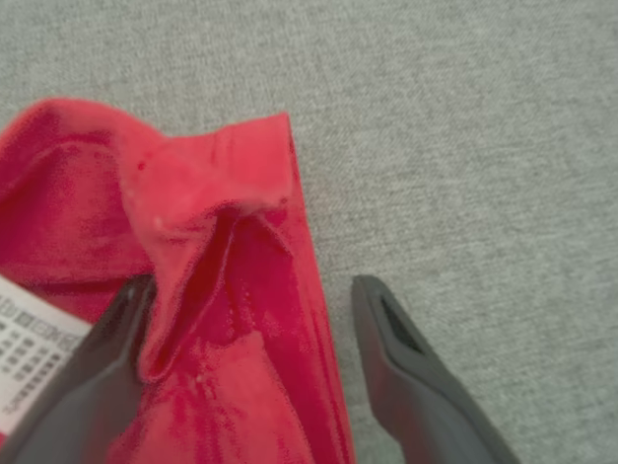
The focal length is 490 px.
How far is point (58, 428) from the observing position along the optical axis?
64mm

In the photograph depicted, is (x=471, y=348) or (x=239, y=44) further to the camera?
(x=239, y=44)

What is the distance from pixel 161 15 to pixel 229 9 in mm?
20

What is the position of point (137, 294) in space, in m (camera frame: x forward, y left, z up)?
(0.093, 0.034, -0.012)

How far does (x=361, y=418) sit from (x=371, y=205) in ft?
0.158

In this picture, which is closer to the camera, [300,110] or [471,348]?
[471,348]

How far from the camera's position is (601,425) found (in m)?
0.105

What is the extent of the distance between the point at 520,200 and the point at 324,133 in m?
0.049

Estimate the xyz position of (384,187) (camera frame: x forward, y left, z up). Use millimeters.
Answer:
(122, -18, 11)

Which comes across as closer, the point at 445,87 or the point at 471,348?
the point at 471,348

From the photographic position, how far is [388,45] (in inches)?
5.62

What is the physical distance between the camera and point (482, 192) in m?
0.124

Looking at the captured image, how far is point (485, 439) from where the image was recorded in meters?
0.070

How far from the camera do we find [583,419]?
0.105 m

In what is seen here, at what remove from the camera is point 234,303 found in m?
0.102

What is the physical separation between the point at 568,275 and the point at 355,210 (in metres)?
0.049

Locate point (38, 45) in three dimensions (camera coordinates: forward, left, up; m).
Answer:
(0.135, 0.079, 0.055)

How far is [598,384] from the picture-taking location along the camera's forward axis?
10.8 centimetres

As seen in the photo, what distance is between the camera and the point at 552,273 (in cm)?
11.7

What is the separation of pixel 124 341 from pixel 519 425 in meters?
0.080
